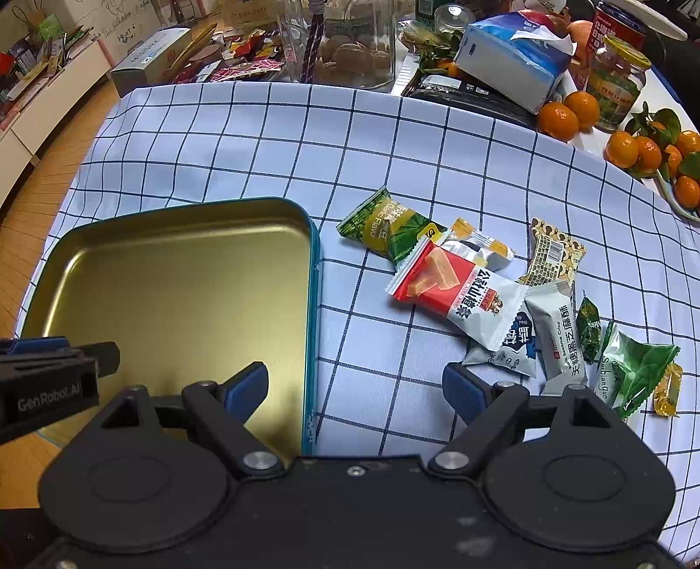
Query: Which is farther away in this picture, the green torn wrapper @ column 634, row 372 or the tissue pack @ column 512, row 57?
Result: tissue pack
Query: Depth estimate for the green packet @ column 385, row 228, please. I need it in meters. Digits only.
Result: 0.217
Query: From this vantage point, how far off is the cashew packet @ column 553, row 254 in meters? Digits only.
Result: 0.207
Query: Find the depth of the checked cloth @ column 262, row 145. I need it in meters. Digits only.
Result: 0.271
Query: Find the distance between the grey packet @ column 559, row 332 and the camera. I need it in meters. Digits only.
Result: 0.173
